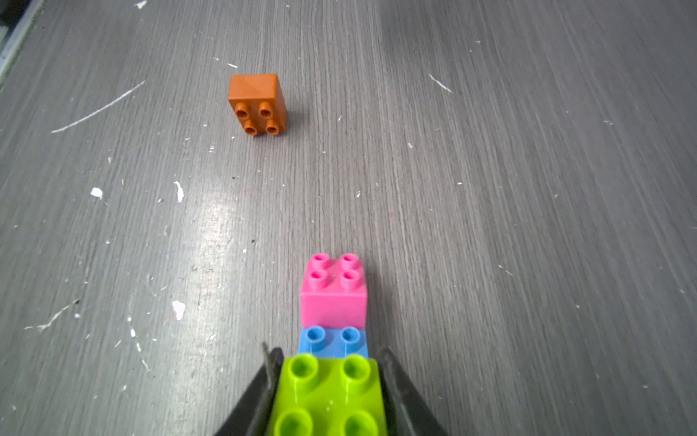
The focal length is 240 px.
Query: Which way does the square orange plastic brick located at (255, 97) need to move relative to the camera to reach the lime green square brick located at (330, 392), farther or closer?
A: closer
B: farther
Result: A
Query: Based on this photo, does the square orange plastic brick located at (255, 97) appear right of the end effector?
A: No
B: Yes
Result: A
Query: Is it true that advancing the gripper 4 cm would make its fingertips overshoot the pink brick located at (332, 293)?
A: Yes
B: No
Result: A
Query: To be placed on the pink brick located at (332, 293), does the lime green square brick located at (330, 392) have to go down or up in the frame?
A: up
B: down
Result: A
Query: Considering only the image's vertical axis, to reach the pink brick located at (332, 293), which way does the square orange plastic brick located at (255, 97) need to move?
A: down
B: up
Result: A
